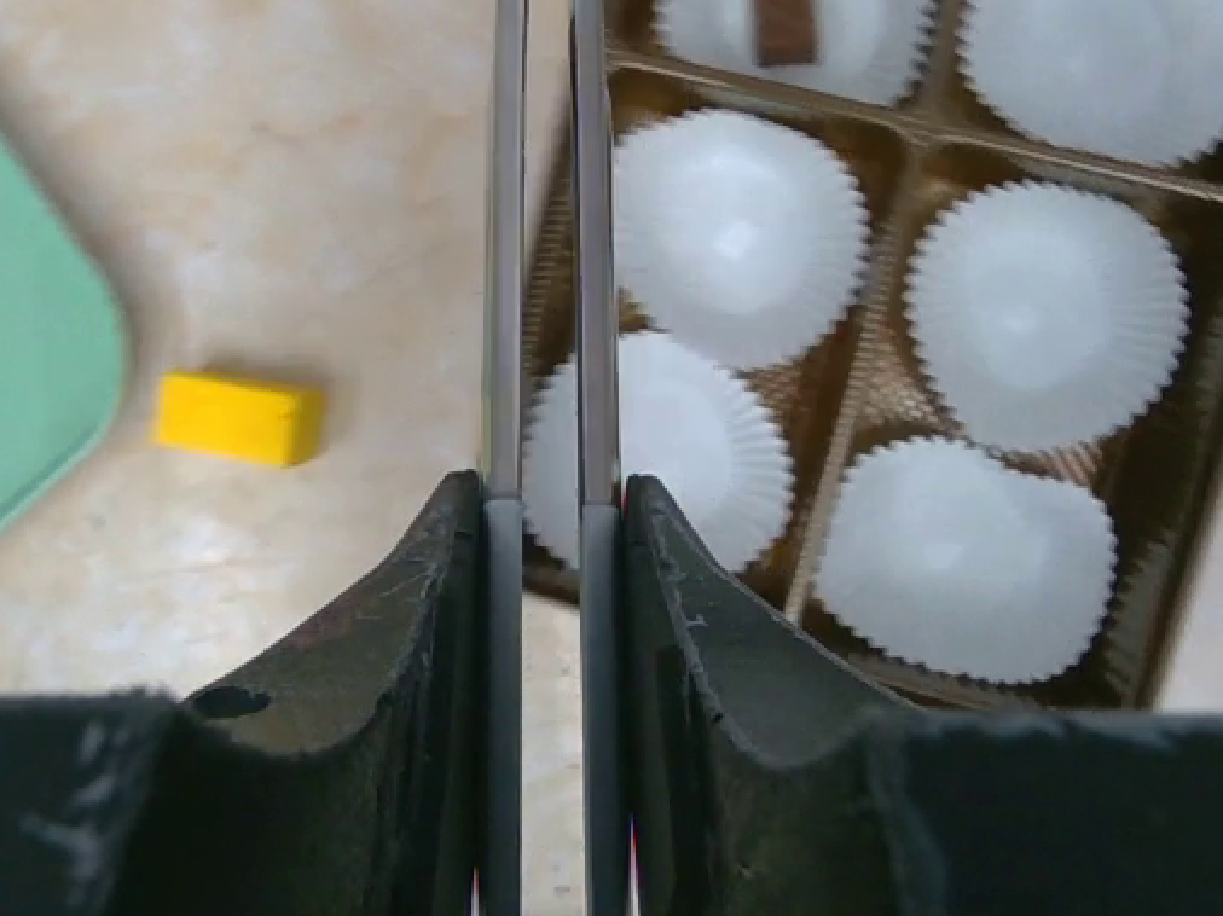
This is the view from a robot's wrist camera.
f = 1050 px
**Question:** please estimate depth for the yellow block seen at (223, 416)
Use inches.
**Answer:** 13.8

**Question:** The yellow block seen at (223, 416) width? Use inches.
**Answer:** 1.0

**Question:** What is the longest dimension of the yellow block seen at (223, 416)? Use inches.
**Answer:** 2.1

